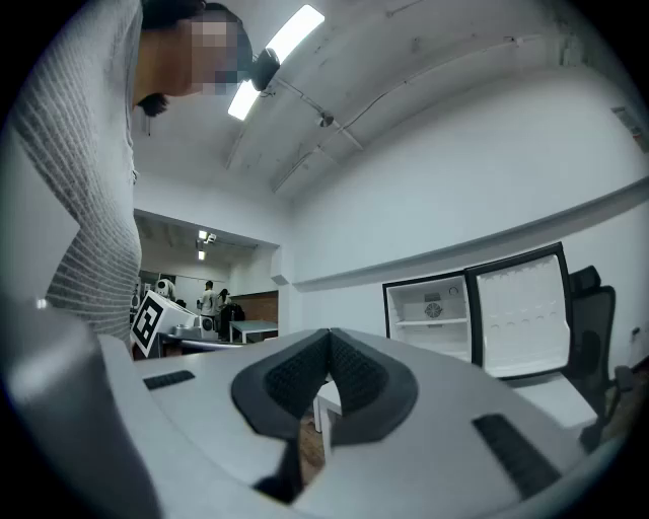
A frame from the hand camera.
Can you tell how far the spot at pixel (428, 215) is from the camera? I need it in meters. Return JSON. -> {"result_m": 1.17}
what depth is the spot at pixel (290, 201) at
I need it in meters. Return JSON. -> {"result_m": 3.06}
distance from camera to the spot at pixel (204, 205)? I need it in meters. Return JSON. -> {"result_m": 1.89}
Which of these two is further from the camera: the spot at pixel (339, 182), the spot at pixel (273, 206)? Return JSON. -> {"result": "spot at pixel (273, 206)"}
